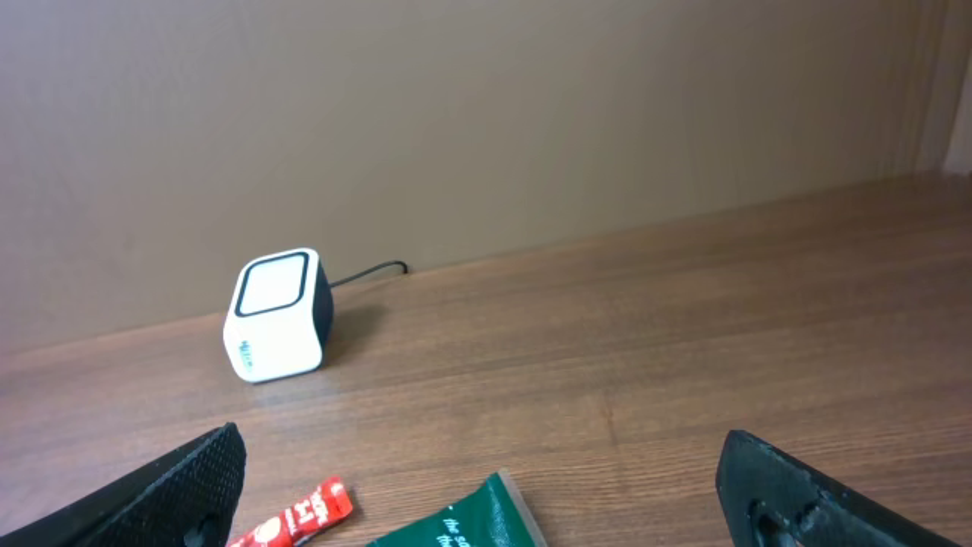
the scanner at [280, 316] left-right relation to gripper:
left
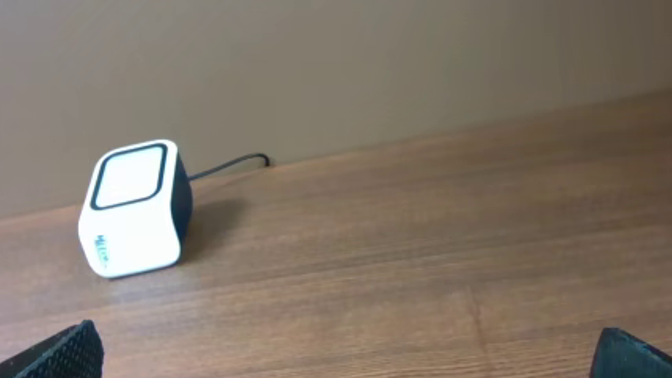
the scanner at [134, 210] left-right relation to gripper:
left
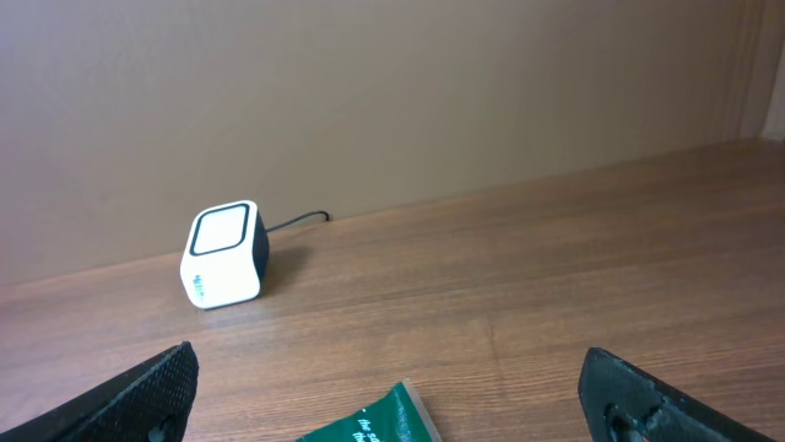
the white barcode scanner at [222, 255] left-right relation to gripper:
left
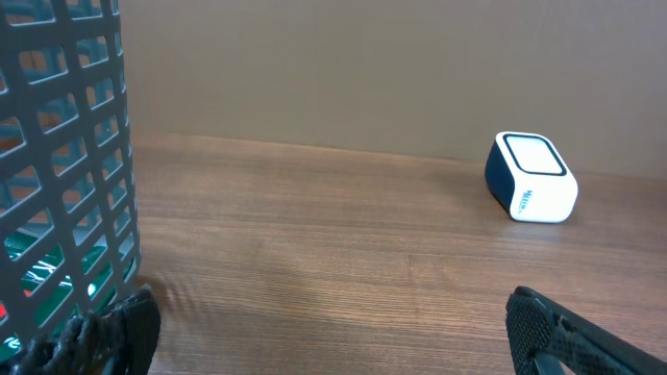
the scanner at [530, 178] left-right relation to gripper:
right
